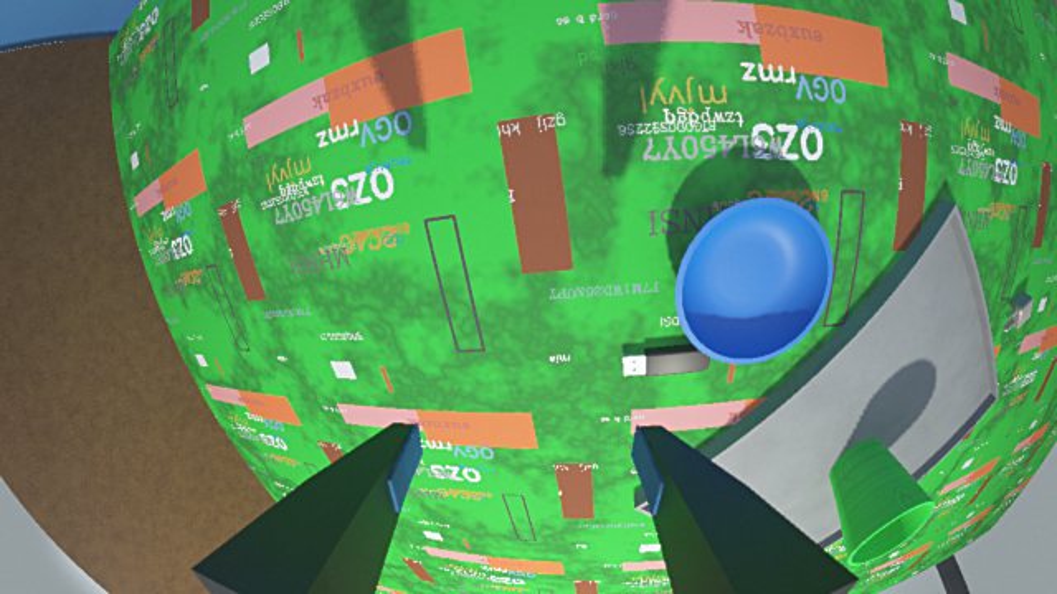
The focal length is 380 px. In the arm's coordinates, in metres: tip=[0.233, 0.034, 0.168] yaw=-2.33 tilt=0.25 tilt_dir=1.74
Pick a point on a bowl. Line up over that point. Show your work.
Bowl: at (753, 281)
Spot straight below the gripper: (554, 315)
Offset right in the picture ≈ 0.101 m
Offset up in the picture ≈ 0.030 m
Picture right, in the arm's axes = (cos(yaw), sin(yaw)) = (cos(-2.33), sin(-2.33)) = (-0.688, -0.725)
Picture up, in the arm's axes = (-sin(yaw), cos(yaw)) = (0.725, -0.688)
Move = offset right × picture right + offset up × picture up = 0.101 × (-0.688, -0.725) + 0.030 × (0.725, -0.688) = (-0.048, -0.094) m
Goal = tip + move = (0.233, 0.034) + (-0.048, -0.094) = (0.185, -0.060) m
Distance to move = √((-0.048)² + (-0.094)²) = 0.106 m
Lined up before the move (within 0.02 m)? 0.106 ≥ 0.02, so no
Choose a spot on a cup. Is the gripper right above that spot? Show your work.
Cup: at (876, 502)
Spot straight below the gripper: (554, 315)
Offset right in the picture ≈ 0.235 m
Offset up in the picture ≈ -0.095 m
Picture right, in the arm's axes = (cos(yaw), sin(yaw)) = (cos(-2.33), sin(-2.33)) = (-0.688, -0.725)
Picture up, in the arm's axes = (-sin(yaw), cos(yaw)) = (0.725, -0.688)
Move = offset right × picture right + offset up × picture up = 0.235 × (-0.688, -0.725) + (-0.095) × (0.725, -0.688) = (-0.231, -0.105) m
Goal = tip + move = (0.233, 0.034) + (-0.231, -0.105) = (0.002, -0.071) m
Distance to move = √((-0.231)² + (-0.105)²) = 0.254 m
Lined up (within 0.02 m)? 0.254 ≥ 0.02, so no
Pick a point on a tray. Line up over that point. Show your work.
Tray: at (874, 385)
Spot straight below the gripper: (554, 315)
Offset right in the picture ≈ 0.230 m
Offset up in the picture ≈ -0.037 m
Picture right, in the arm's axes = (cos(yaw), sin(yaw)) = (cos(-2.33), sin(-2.33)) = (-0.688, -0.725)
Picture up, in the arm's axes = (-sin(yaw), cos(yaw)) = (0.725, -0.688)
Move = offset right × picture right + offset up × picture up = 0.230 × (-0.688, -0.725) + (-0.037) × (0.725, -0.688) = (-0.185, -0.141) m
Goal = tip + move = (0.233, 0.034) + (-0.185, -0.141) = (0.048, -0.107) m
Distance to move = √((-0.185)² + (-0.141)²) = 0.233 m
Lined up before the move (within 0.02 m)? 0.233 ≥ 0.02, so no
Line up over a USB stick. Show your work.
USB stick: at (666, 360)
Spot straight below the gripper: (554, 315)
Offset right in the picture ≈ 0.061 m
Offset up in the picture ≈ -0.018 m
Picture right, in the arm's axes = (cos(yaw), sin(yaw)) = (cos(-2.33), sin(-2.33)) = (-0.688, -0.725)
Picture up, in the arm's axes = (-sin(yaw), cos(yaw)) = (0.725, -0.688)
Move = offset right × picture right + offset up × picture up = 0.061 × (-0.688, -0.725) + (-0.018) × (0.725, -0.688) = (-0.055, -0.032) m
Goal = tip + move = (0.233, 0.034) + (-0.055, -0.032) = (0.178, 0.002) m
Distance to move = √((-0.055)² + (-0.032)²) = 0.064 m
Lined up before the move (within 0.02 m)? 0.064 ≥ 0.02, so no
